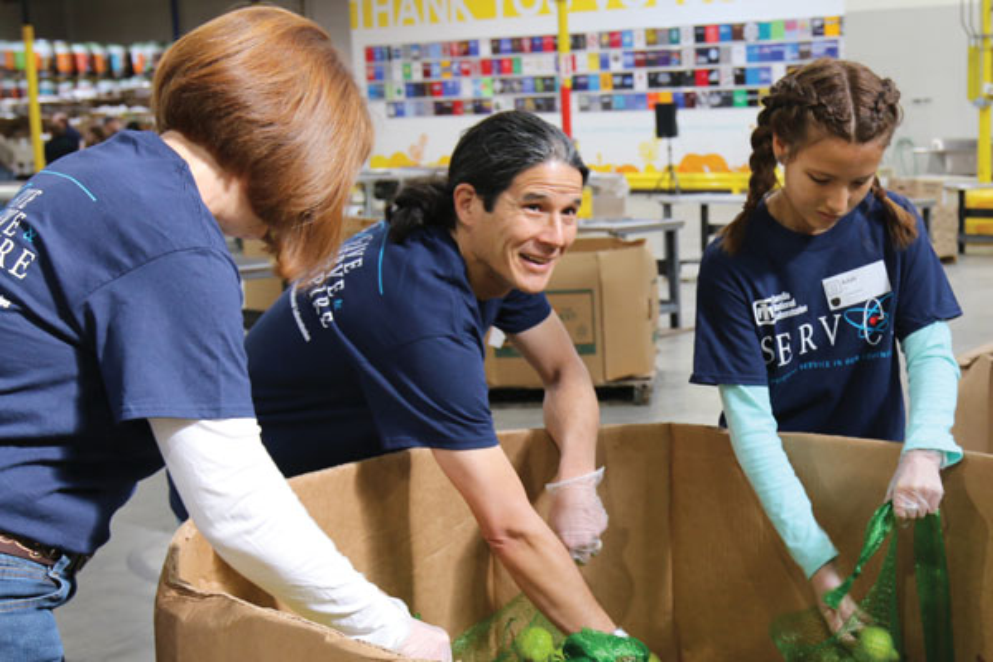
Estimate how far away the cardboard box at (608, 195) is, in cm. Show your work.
Opposite edges: (608, 172), (608, 220)
True size ~ 27.8 cm
Size in the image = 220 - 172 = 48 px
Focal length ~ 1100 px
Depth = focal length * true size / size in the image = 1100 * 27.8 / 48 = 637.1 cm
